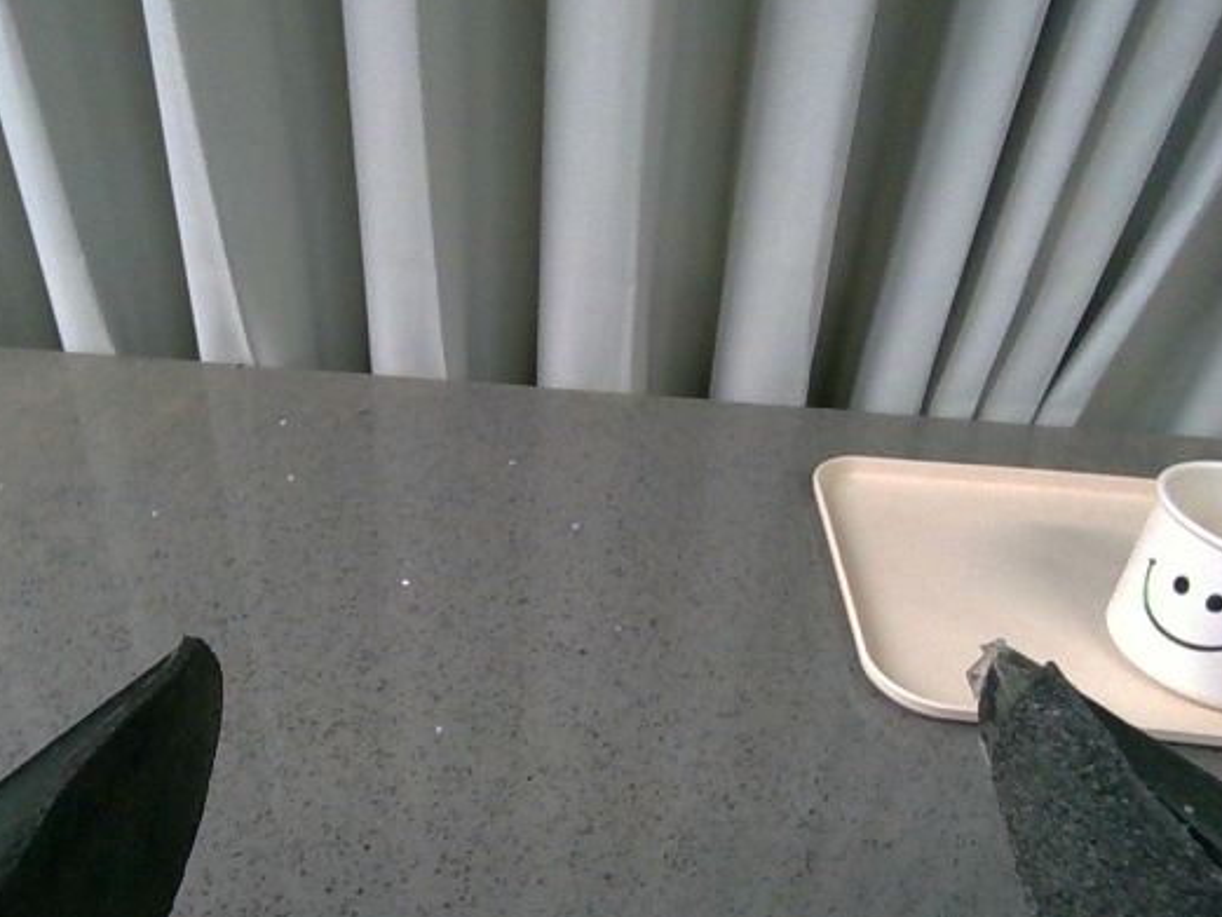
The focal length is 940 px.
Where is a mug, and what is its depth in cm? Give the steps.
Location: (1195, 587)
Edges: (1182, 465), (1182, 695)
Apparent size = 695 − 465 = 230 px
Real size ≈ 10.6 cm
Distance from the camera = focal length × real size ÷ apparent size = 940 × 10.6 ÷ 230 = 43.3 cm
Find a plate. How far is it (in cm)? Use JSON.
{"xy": [958, 582], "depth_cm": 50.4}
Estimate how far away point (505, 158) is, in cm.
64.2
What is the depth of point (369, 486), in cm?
57.9
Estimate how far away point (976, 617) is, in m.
0.479
